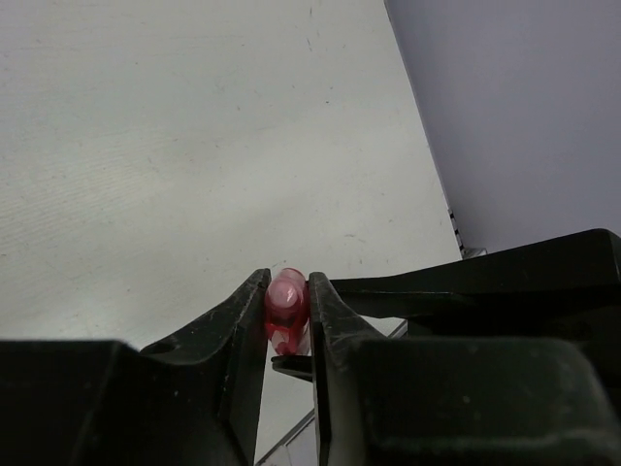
Q1. Looking at this photo, what's the depth of the point at (131, 79)?
A1. 30.9 centimeters

Q2. Compare the depth of the point at (505, 137) and the point at (141, 248); which is closer to the camera?
A2. the point at (141, 248)

Q3. What's the camera depth reading for the point at (37, 146)?
A3. 26.4 centimeters

